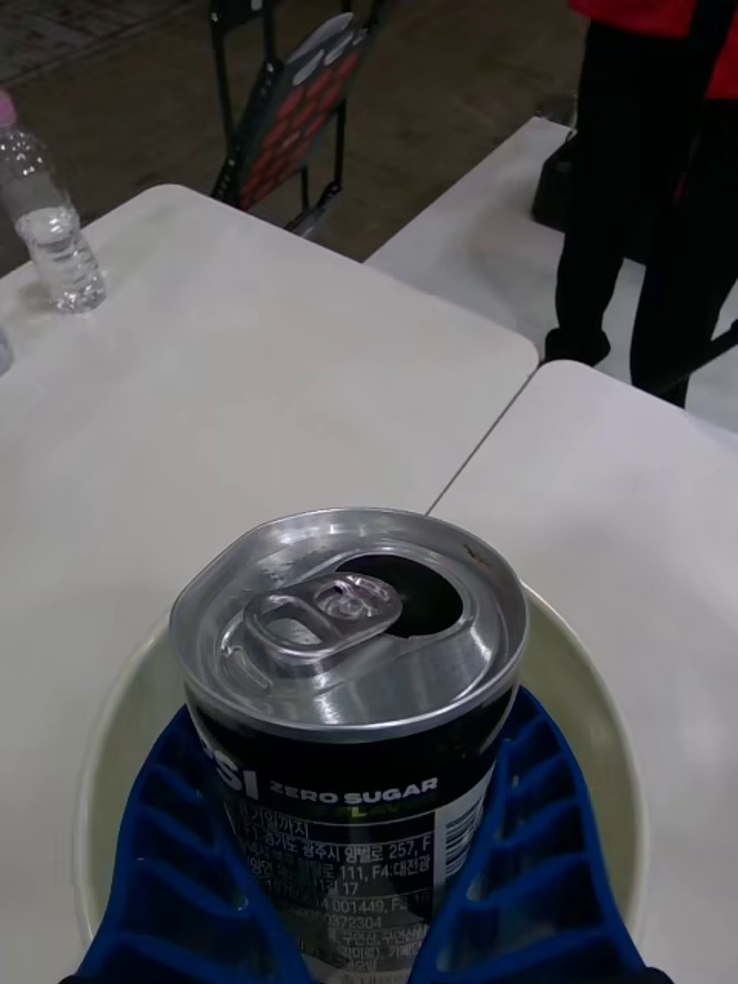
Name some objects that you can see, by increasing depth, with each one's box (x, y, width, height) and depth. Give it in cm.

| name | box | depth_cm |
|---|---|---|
| cream plastic bowl | [74, 590, 573, 354] | 26.2 |
| clear plastic bottle | [0, 89, 106, 225] | 60.5 |
| folding chair | [211, 0, 186, 235] | 78.6 |

